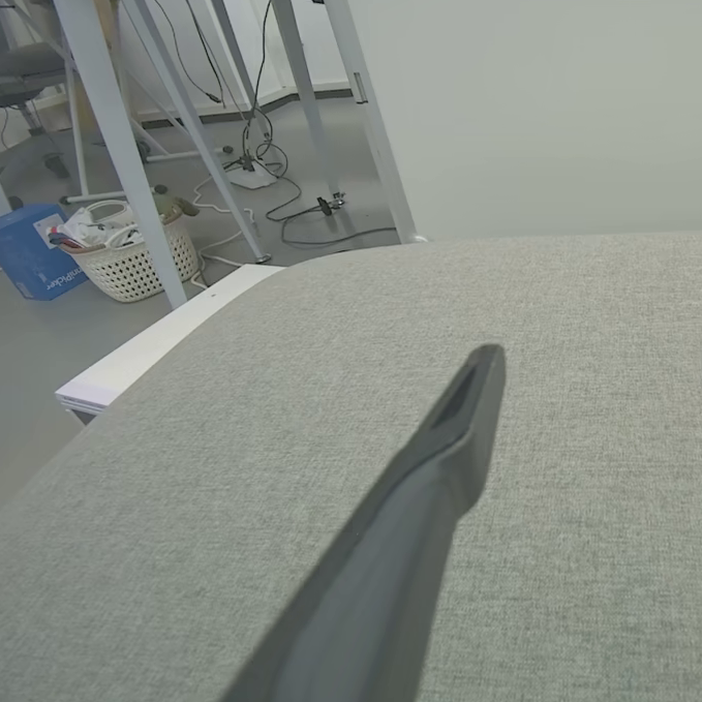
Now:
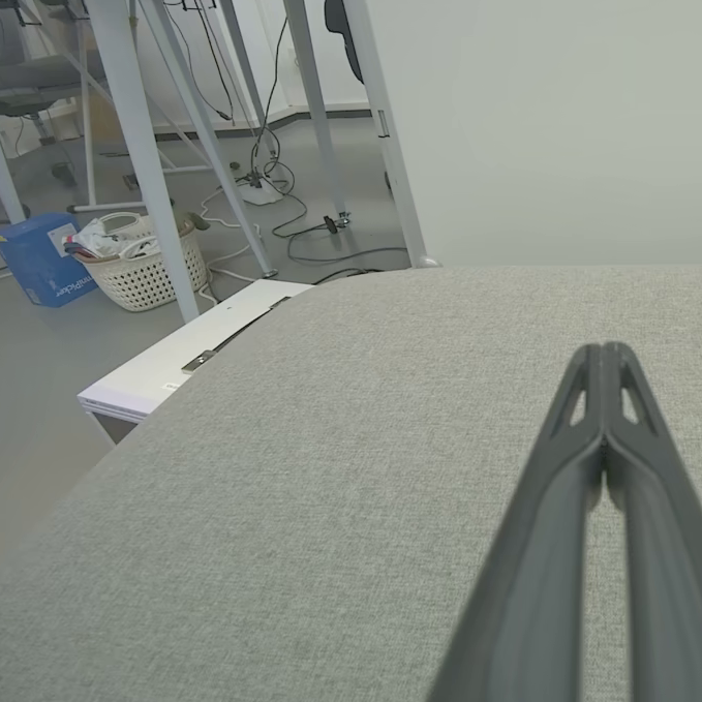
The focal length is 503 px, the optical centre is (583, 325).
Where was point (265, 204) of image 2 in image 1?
[258, 187]
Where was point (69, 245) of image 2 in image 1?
[54, 236]
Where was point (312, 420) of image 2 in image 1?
[263, 422]
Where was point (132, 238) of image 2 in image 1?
[120, 226]
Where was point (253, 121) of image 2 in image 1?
[245, 104]
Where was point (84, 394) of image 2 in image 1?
[61, 391]
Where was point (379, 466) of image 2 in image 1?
[335, 478]
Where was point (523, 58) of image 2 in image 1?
[509, 5]
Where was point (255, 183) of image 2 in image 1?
[248, 167]
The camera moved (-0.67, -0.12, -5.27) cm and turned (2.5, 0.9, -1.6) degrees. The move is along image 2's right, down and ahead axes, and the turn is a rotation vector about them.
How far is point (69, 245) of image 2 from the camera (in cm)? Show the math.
In image 1: (54, 236)
Lens distortion: too large to triangulate
Depth ≈ 113.0 cm
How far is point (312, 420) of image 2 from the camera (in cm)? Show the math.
In image 1: (263, 422)
Lens distortion: small
Without the rotation = (263, 422) rotated by (-2.5, -0.9, 1.6) degrees = (246, 437)
Parallax in x = 246 − 312 = -66 px
Pixels from centre = 246 − 583 = -337 px
Depth = (focal length × move right − pixels from centre × move ahead) / parallax = (503 × (-0.67) − (-337) × (-5.27)) / (-66) = (-337.01 − 1775.99) / (-66) = -2113 / (-66) = 32.0 cm
